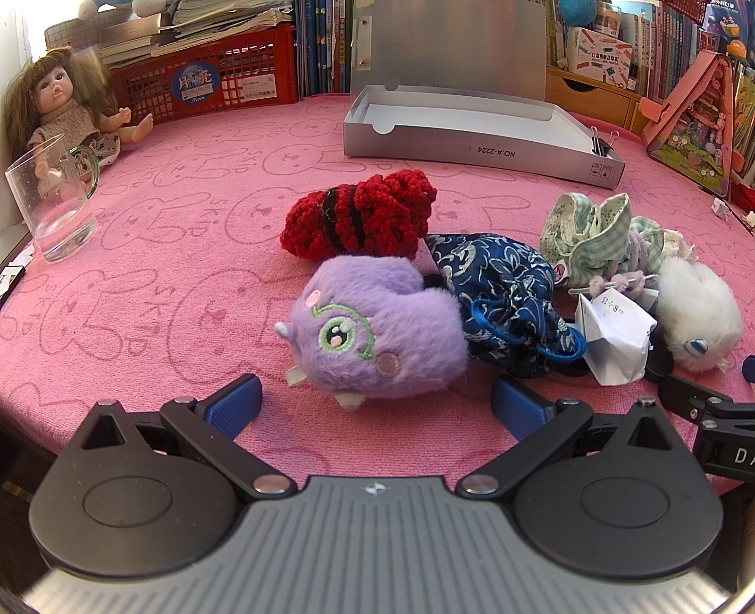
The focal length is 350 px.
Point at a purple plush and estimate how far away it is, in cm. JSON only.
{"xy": [365, 331], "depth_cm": 13.1}
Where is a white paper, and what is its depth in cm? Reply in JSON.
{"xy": [614, 325], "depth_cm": 12.5}
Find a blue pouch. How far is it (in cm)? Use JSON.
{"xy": [501, 282], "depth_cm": 15.2}
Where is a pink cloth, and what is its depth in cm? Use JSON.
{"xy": [171, 303], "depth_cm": 18.5}
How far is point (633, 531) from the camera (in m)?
0.038
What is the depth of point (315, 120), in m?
0.418
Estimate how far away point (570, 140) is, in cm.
38.2
